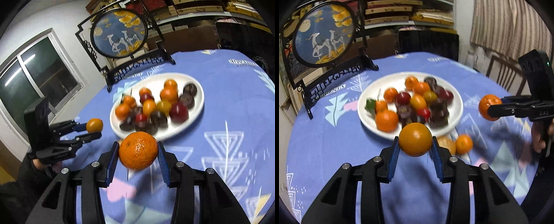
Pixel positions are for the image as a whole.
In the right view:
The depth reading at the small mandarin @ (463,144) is sixteen centimetres.
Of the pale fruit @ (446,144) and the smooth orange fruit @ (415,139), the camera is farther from the pale fruit.
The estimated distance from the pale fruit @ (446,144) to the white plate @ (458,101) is thirteen centimetres.
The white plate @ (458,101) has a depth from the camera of twenty-five centimetres.
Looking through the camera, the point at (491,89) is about thirty-four centimetres away.
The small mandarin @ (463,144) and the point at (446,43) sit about one hundred fifty-eight centimetres from each other.
